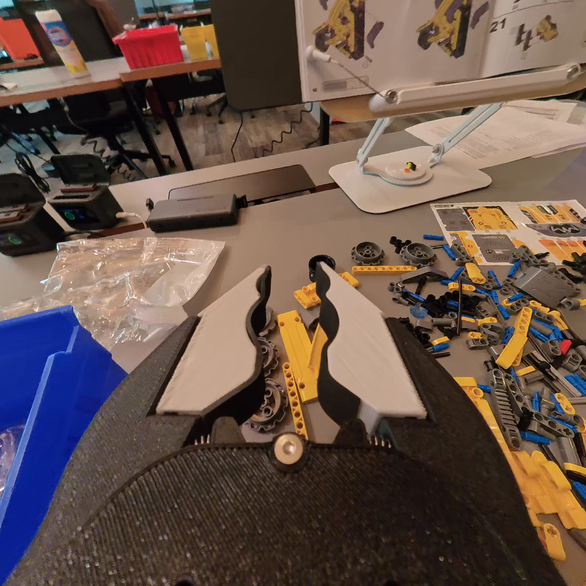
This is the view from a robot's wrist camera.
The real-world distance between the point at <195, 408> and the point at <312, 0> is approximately 0.34 m.
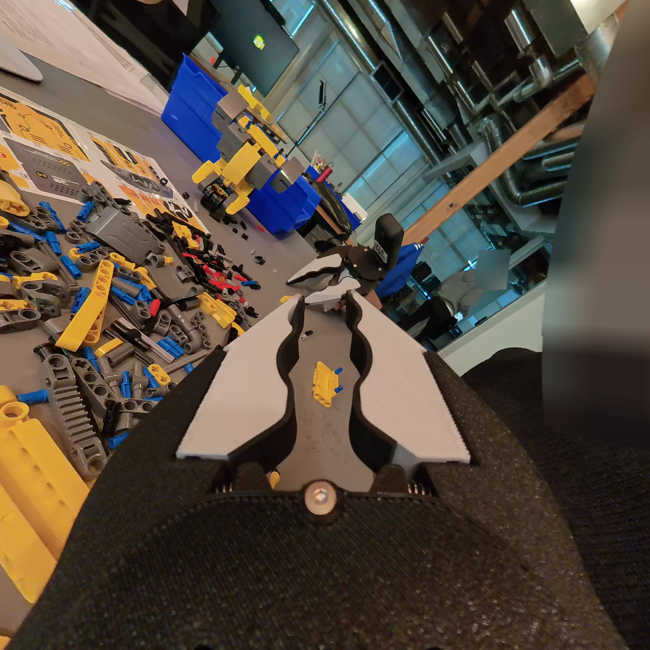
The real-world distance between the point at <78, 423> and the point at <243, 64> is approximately 6.76 m.
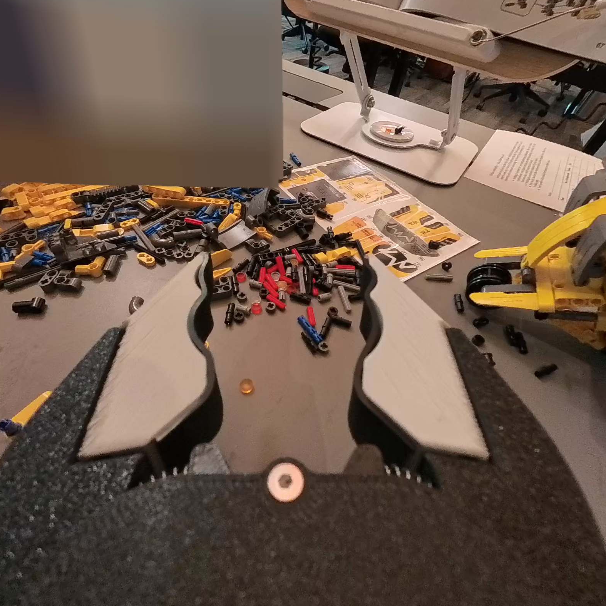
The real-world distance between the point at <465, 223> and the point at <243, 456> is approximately 0.30 m.
